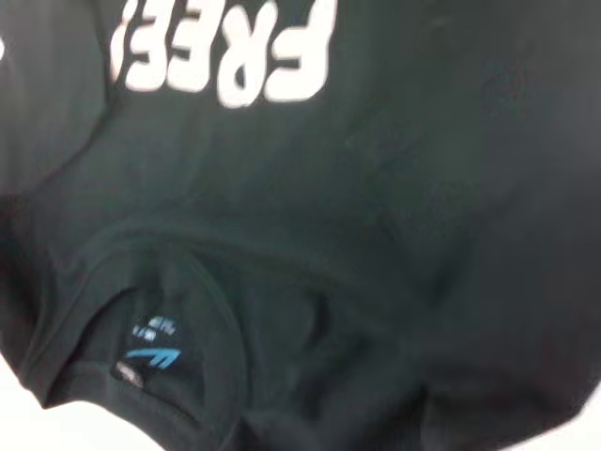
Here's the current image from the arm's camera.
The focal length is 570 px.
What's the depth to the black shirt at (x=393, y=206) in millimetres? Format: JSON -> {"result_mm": 237}
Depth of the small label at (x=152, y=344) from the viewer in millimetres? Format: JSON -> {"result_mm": 319}
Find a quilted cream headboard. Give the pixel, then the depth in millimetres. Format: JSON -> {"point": null, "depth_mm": null}
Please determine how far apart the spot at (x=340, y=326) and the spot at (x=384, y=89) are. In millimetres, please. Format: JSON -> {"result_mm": 104}
